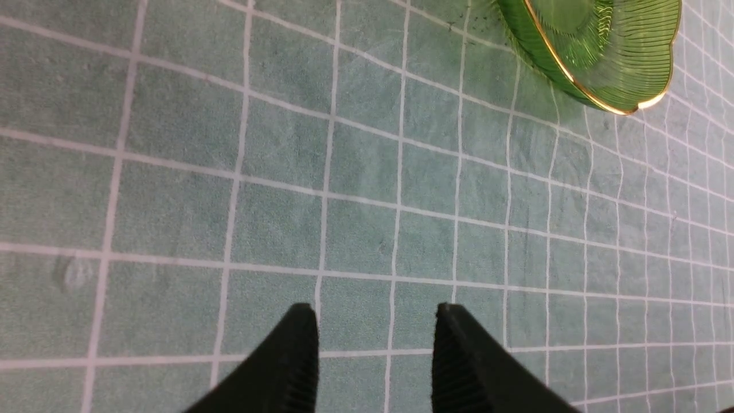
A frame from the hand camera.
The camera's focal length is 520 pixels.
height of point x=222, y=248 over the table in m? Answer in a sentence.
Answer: Its height is 0.000 m.
